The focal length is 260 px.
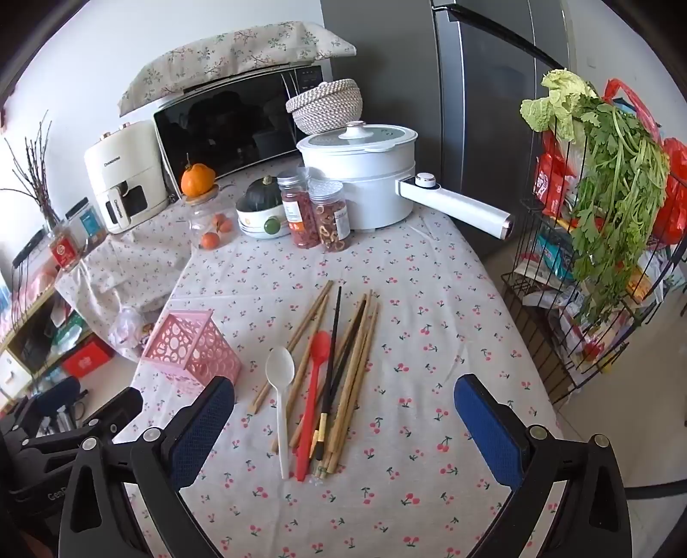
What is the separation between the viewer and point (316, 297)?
1.314ft

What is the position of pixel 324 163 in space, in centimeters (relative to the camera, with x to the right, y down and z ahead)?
(-3.6, -23.4, 40.3)

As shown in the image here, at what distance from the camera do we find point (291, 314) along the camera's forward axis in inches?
15.08

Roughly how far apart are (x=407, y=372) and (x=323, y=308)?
15.2 centimetres

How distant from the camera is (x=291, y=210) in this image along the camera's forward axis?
433 millimetres

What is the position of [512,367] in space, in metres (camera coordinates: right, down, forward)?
(0.200, 0.078, 0.265)

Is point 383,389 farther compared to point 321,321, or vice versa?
point 321,321

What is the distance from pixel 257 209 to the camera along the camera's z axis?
50.0cm

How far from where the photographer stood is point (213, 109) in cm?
44.6

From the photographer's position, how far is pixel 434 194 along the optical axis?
0.383 meters

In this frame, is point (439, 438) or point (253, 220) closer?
point (439, 438)

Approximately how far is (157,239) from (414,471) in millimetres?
784

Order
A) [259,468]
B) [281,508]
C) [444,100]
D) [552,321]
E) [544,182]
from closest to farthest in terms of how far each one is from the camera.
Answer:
[281,508], [259,468], [544,182], [552,321], [444,100]

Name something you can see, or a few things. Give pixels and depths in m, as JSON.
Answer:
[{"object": "white spoon", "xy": [280, 377], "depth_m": 0.301}, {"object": "red spoon", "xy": [315, 377], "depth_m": 0.295}, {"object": "pink perforated utensil basket", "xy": [191, 349], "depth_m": 0.228}, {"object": "white electric pot", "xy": [364, 181], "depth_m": 0.412}, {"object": "squash", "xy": [263, 193], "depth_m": 0.486}]

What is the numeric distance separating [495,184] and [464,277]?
45.6cm

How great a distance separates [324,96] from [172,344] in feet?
1.663

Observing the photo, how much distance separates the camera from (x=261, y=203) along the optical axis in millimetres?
491

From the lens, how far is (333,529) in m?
0.179
